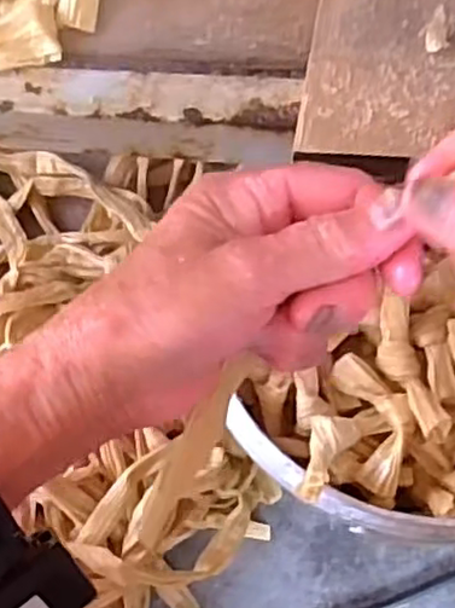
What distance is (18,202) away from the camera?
0.713m

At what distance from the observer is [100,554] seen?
0.526 metres

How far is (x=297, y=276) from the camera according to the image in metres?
0.244

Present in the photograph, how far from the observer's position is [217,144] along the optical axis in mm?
365

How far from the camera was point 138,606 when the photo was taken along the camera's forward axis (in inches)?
24.23

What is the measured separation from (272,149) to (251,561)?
1.316 ft

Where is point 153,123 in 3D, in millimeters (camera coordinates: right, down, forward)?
(-33, -74, 350)

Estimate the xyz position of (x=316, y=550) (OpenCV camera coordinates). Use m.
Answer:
(0.077, 0.211, 0.644)

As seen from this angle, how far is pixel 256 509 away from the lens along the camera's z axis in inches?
25.54

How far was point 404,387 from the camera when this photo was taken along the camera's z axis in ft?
1.400

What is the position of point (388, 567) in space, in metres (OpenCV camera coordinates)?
(0.136, 0.223, 0.642)

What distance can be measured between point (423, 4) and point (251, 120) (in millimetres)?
74

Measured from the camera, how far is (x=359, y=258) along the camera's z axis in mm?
249

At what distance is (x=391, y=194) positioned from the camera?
25.1cm
